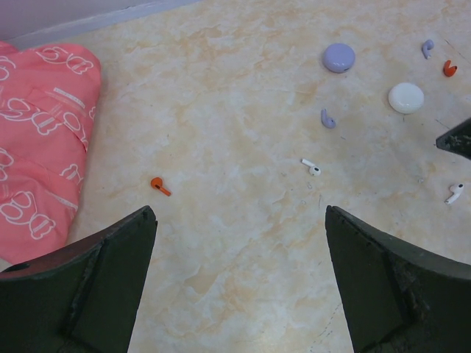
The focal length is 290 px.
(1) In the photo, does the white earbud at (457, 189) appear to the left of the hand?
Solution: No
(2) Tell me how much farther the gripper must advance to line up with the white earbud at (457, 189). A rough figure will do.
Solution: Ignoring sideways offset, the white earbud at (457, 189) is ahead of the fingertips along the gripper's pointing direction by 16 cm.
